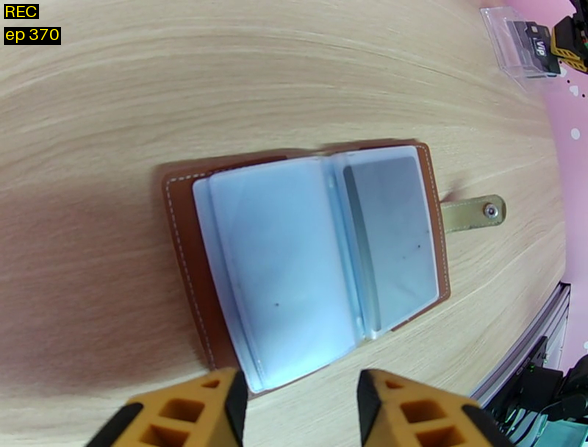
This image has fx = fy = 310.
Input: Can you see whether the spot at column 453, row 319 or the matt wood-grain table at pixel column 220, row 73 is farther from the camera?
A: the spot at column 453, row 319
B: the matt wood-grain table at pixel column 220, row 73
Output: A
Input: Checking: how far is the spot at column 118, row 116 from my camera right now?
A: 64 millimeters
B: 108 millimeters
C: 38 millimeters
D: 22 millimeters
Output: B
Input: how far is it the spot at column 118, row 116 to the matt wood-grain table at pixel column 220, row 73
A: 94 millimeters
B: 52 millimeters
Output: B
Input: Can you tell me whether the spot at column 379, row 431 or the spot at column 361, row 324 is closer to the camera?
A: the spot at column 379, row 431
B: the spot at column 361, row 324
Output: A
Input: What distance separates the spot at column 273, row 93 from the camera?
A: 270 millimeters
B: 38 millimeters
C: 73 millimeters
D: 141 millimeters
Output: D
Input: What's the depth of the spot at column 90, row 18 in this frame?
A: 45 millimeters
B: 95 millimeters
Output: B
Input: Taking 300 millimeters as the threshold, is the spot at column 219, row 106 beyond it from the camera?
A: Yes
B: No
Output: B
